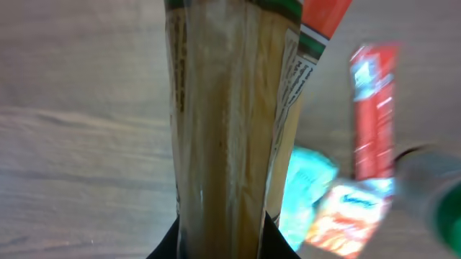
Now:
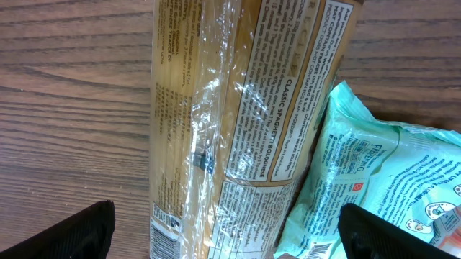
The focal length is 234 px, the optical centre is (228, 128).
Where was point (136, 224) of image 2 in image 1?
[155, 215]
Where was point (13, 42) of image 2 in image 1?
[99, 97]
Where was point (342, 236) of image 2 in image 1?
on the gripper
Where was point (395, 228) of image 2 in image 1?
on the gripper
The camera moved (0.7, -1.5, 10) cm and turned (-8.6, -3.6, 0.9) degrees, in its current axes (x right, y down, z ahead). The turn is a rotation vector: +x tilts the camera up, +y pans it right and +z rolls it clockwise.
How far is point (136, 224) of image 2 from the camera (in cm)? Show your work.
Same point in image 1: (155, 215)
Lens distortion: small
Without the rotation = (155, 215) rotated by (8.6, 3.6, -0.9) degrees = (175, 177)
Disparity in y = 177 - 224 = -47 px
Pixels from centre = 177 - 128 = 49 px
Depth = (focal length * move down - pixels from centre * move ahead) / disparity = (234 * (-1.5) - 49 * 10) / (-47) = (-351 - 490) / (-47) = -841 / (-47) = 17.9 cm
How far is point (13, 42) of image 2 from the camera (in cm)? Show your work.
Same point in image 1: (99, 97)
Lens distortion: small
Without the rotation = (99, 97) rotated by (8.6, 3.6, -0.9) degrees = (113, 64)
Disparity in x = 113 - 13 = 100 px
Pixels from centre = 113 - 228 = -115 px
Depth = (focal length * move right - pixels from centre * move ahead) / disparity = (234 * 0.7 - (-115) * 10) / 100 = (163.8 - (-1150)) / 100 = 1313.8 / 100 = 13.1 cm
